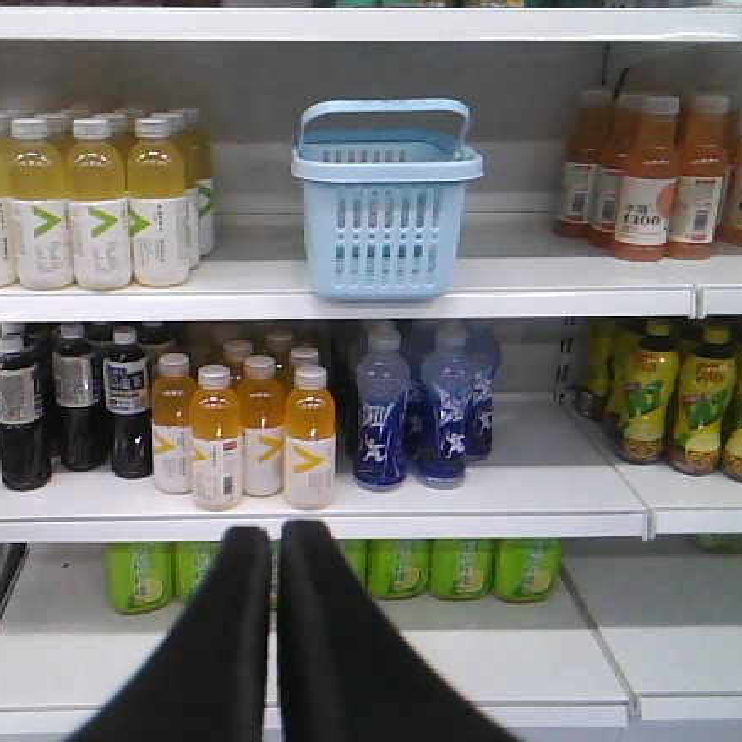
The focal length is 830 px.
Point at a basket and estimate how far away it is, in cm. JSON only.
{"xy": [382, 190], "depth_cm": 84.6}
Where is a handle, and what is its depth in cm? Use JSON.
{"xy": [423, 102], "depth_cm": 83.1}
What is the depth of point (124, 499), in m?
1.09
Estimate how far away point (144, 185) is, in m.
0.91
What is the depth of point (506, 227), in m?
1.23
